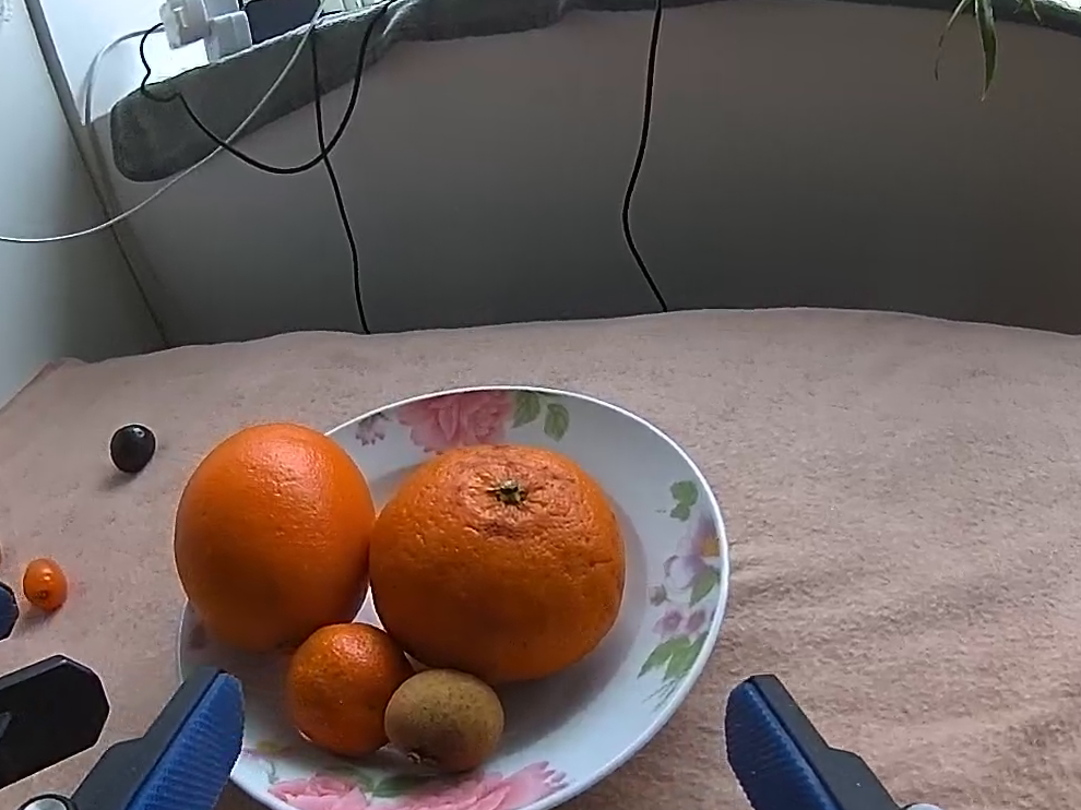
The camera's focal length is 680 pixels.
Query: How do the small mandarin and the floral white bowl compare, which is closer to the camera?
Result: The small mandarin
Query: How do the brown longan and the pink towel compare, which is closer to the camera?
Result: The brown longan
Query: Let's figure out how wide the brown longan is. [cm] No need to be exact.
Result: About 3 centimeters
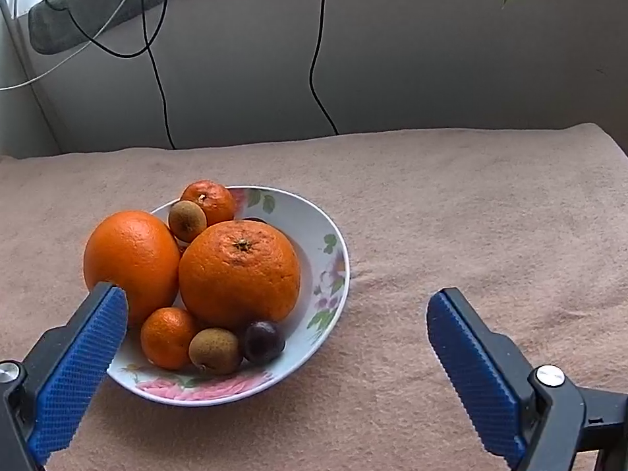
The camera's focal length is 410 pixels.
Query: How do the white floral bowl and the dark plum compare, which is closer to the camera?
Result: The dark plum
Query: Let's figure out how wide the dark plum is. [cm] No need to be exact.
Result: About 2 centimeters
